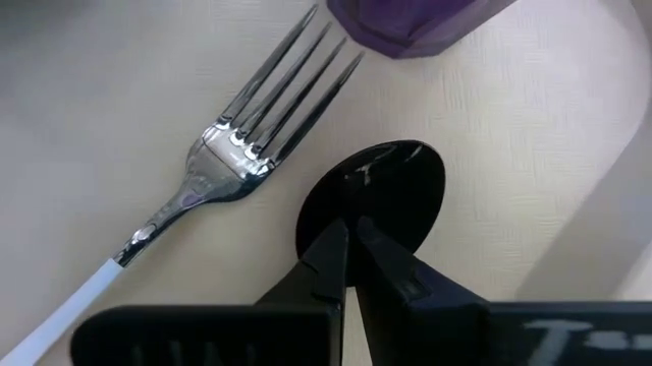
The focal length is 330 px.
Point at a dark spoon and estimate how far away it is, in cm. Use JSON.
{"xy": [382, 193], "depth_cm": 10.8}
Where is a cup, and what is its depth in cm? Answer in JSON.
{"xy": [409, 24], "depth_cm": 10.0}
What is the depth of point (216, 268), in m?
0.10
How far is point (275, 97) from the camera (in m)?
0.11
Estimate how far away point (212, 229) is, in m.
0.11
